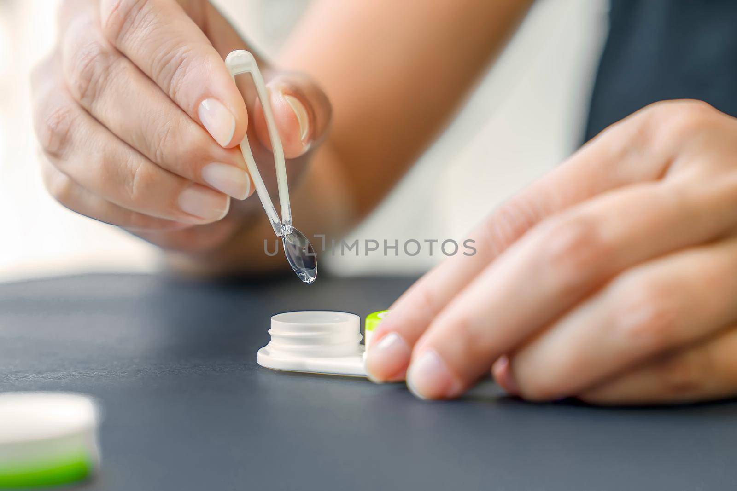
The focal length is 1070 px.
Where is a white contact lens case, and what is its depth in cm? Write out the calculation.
Location: (315, 343)
Edges: (259, 349), (363, 345)
Size in pixels = √((363 − 259)² + (349 − 345)²) = 104 px
True size ≈ 2.4 cm
Depth = focal length × true size ÷ size in pixels = 1070 × 2.4 ÷ 104 = 24.7 cm
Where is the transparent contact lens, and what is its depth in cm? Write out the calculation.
Location: (301, 255)
Edges: (292, 228), (312, 283)
Size in pixels = √((312 − 292)² + (283 − 228)²) = 59 px
True size ≈ 1.5 cm
Depth = focal length × true size ÷ size in pixels = 1070 × 1.5 ÷ 59 = 27.2 cm
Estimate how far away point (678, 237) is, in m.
0.21
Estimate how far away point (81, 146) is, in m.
0.29
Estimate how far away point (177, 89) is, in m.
0.27
